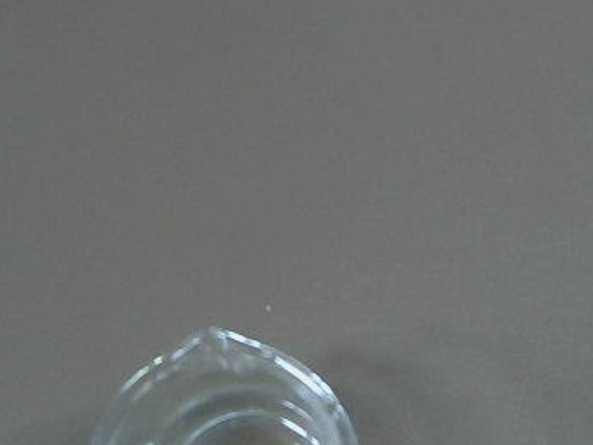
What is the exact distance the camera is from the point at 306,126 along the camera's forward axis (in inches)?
9.44

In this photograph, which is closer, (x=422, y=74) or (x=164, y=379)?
(x=164, y=379)

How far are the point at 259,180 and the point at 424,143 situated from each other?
0.05 metres

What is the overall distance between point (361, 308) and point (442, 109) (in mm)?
66

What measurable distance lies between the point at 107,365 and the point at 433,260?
92 millimetres

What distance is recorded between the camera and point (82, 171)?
0.782ft

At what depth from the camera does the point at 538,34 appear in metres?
0.25

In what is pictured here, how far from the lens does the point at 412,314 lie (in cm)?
21.4

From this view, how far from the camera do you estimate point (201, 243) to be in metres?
0.23

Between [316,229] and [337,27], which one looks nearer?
[316,229]

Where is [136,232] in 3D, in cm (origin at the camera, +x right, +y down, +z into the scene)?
(-4.6, 0.3, 22.9)

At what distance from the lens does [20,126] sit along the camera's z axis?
24.7 cm

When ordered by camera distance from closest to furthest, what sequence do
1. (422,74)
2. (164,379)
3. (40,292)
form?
(164,379)
(40,292)
(422,74)

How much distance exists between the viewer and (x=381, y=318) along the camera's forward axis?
0.21m

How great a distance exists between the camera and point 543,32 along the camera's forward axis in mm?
248

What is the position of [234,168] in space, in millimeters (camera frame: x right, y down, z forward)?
(-18, -16, 235)

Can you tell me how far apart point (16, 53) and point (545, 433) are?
194mm

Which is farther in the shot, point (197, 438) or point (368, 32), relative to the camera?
point (368, 32)

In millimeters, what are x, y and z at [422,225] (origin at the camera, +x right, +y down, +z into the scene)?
(35, 1, 224)

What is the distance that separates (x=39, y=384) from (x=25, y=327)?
0.02 meters

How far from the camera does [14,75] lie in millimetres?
255

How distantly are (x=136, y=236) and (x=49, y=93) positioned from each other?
0.06 m

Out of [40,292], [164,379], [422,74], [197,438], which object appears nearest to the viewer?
[164,379]
